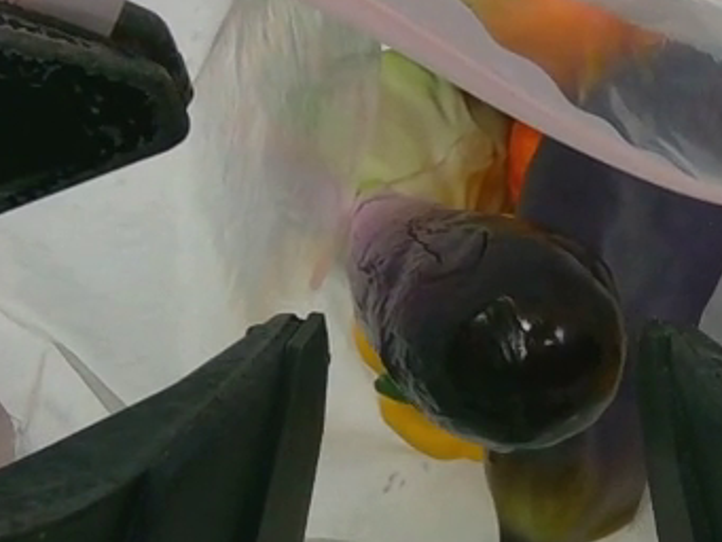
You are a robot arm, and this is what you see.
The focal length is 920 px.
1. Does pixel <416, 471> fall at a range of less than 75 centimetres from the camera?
Yep
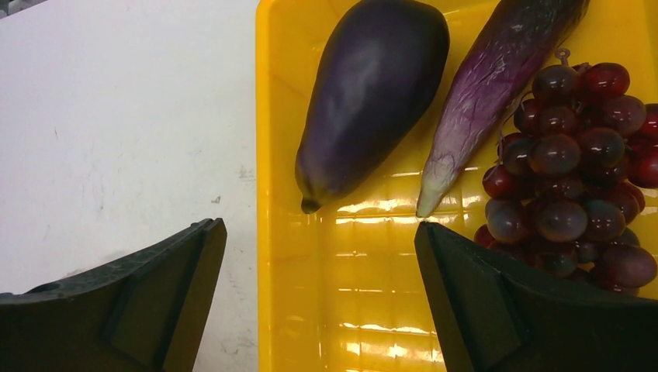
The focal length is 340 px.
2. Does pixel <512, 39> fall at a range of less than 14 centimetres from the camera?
Nope
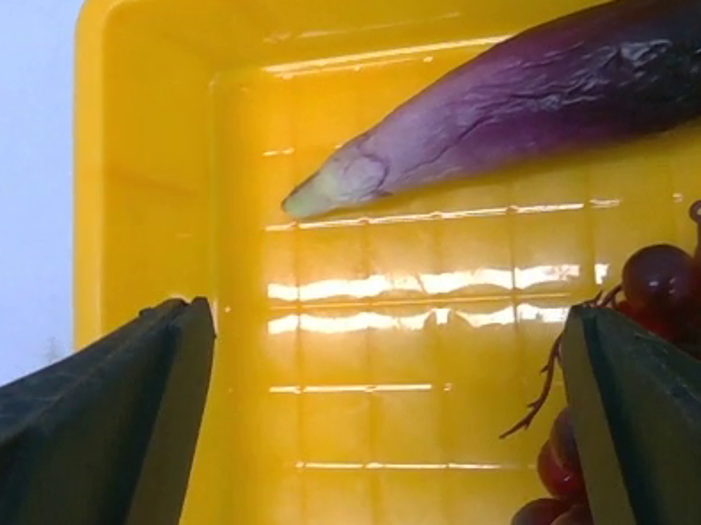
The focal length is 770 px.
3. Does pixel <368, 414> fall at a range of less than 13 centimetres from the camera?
Nope
